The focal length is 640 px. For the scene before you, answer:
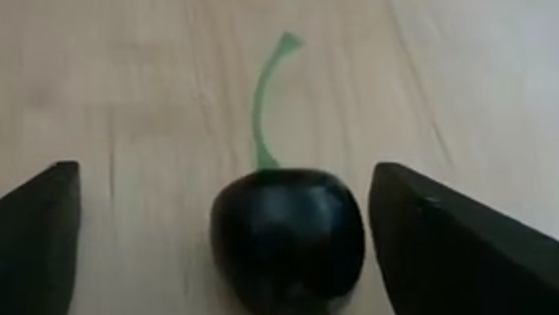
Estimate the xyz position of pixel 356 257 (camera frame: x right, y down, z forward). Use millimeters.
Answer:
(10, 14, 93)

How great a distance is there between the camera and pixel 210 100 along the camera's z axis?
106mm

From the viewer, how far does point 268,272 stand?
0.288 feet

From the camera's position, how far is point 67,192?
0.091 m

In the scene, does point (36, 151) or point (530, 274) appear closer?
point (530, 274)

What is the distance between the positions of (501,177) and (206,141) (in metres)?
0.052

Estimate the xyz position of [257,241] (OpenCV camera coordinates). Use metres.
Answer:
(-0.003, 0.011, 0.087)

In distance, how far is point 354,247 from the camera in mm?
93

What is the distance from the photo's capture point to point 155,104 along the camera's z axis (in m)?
0.102

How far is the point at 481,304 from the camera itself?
0.075 m

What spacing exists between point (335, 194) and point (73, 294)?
0.039m

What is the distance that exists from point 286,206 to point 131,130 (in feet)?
0.094

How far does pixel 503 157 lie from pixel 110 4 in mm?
74

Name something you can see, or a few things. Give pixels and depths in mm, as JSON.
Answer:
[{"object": "small dark cherry", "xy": [288, 241], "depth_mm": 87}]

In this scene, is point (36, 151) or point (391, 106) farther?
point (391, 106)

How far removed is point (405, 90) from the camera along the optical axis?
12.0 cm

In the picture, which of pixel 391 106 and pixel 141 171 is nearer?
pixel 141 171

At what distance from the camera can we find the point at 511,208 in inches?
4.54
